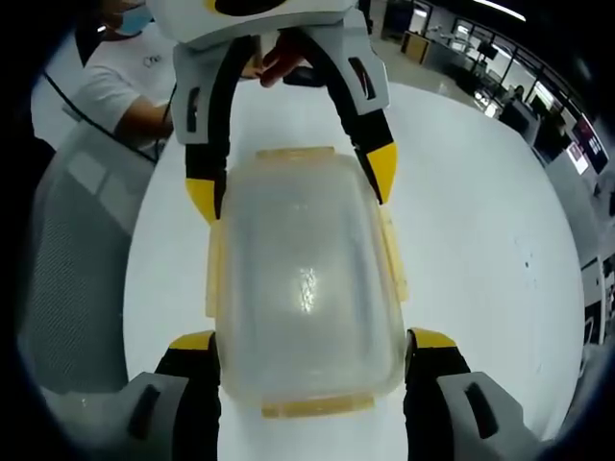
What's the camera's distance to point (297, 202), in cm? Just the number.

16.5

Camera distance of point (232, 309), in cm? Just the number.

13.0

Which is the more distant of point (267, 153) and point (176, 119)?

point (267, 153)

